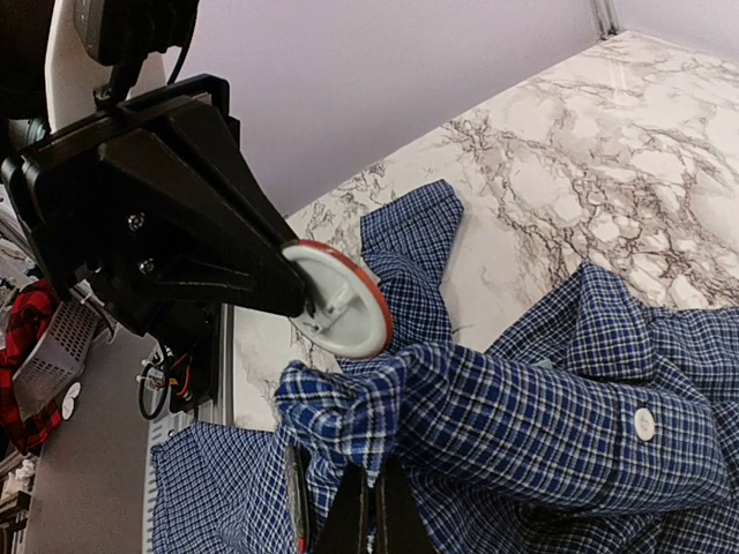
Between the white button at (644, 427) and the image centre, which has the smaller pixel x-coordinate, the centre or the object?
The centre
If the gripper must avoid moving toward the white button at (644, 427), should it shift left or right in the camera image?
Left
